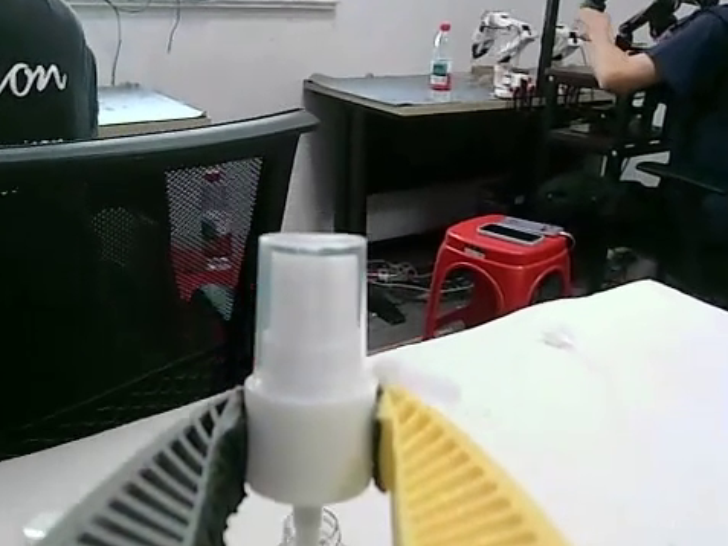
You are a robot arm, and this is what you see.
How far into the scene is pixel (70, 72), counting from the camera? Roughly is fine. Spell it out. seventy-five centimetres
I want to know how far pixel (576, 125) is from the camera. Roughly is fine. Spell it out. two hundred eighteen centimetres
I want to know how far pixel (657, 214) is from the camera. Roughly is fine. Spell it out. one hundred ninety-two centimetres
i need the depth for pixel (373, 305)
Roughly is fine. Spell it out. two hundred forty-one centimetres
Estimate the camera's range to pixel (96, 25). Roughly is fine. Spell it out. one hundred ninety-six centimetres
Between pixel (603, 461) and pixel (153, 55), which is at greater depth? pixel (153, 55)
